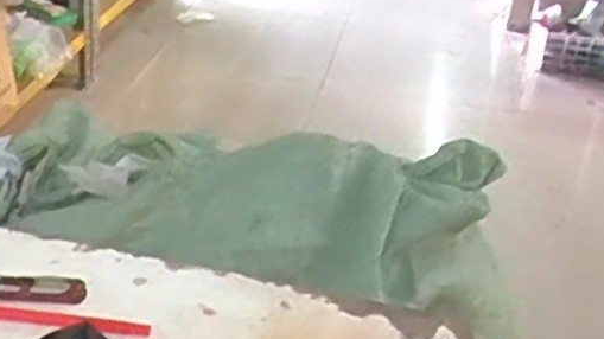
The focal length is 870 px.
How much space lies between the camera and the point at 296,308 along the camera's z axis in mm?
577

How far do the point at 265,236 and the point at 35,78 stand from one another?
1497 mm

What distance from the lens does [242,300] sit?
1.903 ft

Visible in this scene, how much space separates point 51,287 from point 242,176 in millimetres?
224

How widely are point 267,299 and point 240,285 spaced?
0.072 feet

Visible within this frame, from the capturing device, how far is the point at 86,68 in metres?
2.44

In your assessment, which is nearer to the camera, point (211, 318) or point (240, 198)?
point (211, 318)

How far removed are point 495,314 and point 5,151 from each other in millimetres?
469

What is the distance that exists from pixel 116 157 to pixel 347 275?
0.23 metres

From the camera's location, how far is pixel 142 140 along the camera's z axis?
770 millimetres

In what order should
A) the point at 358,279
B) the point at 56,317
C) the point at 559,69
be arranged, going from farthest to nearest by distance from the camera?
the point at 559,69 > the point at 358,279 > the point at 56,317

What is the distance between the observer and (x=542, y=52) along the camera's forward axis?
274.9 cm

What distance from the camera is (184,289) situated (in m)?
0.58

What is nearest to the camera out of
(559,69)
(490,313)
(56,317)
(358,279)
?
(56,317)

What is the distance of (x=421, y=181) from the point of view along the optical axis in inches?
29.96

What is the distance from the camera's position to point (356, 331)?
1.852 ft

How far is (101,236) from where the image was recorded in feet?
2.40

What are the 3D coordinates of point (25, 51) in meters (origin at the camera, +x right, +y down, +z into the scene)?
(-0.653, -0.279, 2.038)

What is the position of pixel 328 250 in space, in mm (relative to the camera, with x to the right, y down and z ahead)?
(21, 67, 724)

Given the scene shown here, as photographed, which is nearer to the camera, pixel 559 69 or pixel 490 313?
pixel 490 313

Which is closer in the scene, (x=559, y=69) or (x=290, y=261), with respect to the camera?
(x=290, y=261)

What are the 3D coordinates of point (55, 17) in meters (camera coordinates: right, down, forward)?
(-0.622, -0.385, 2.180)

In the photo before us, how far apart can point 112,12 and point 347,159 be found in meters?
2.09
